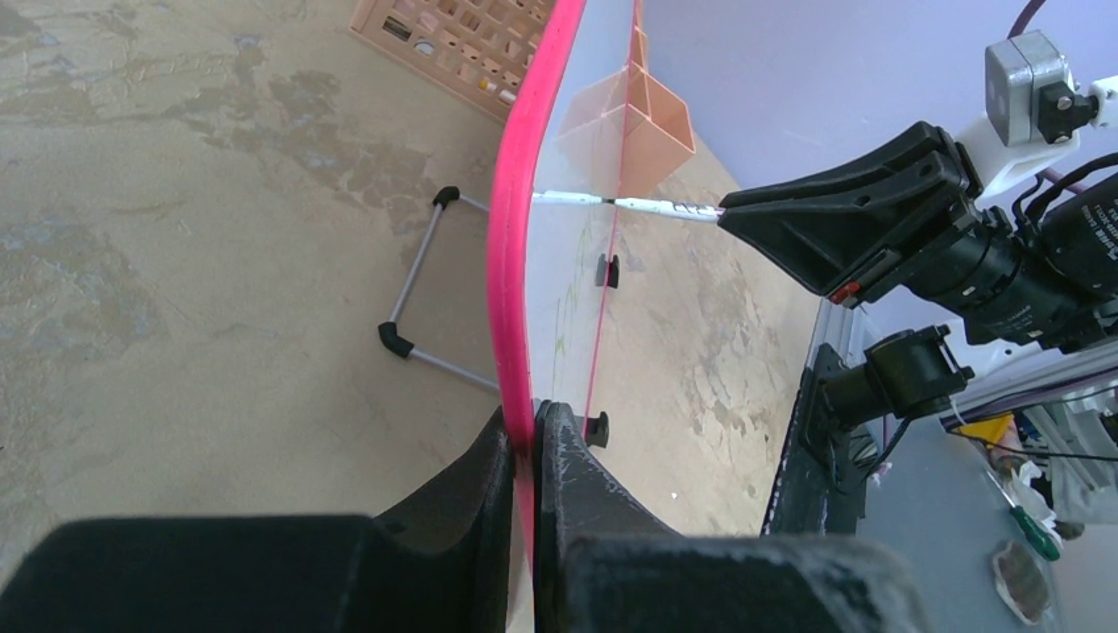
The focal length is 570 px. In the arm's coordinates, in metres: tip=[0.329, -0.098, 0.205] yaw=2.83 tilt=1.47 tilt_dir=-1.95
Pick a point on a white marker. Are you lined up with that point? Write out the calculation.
White marker: pixel (692, 211)
Spot straight below the gripper: (320, 561)
Gap right in the image: about 0.141 m
Gap up in the image: about 0.204 m
Image right, in the arm's axes = (cos(yaw), sin(yaw)) = (cos(2.83), sin(2.83)) = (-0.952, 0.307)
Image up, in the arm's axes = (-sin(yaw), cos(yaw)) = (-0.307, -0.952)
Move = gap right * image right + gap up * image up = 0.141 * (-0.952, 0.307) + 0.204 * (-0.307, -0.952) = (-0.197, -0.151) m
New position = tip + move = (0.329, -0.098) + (-0.197, -0.151) = (0.132, -0.249) m
Length of the move = sqrt((-0.197)^2 + (-0.151)^2) = 0.248 m
Lined up (within 0.02 m)? 0.248 >= 0.02, so no
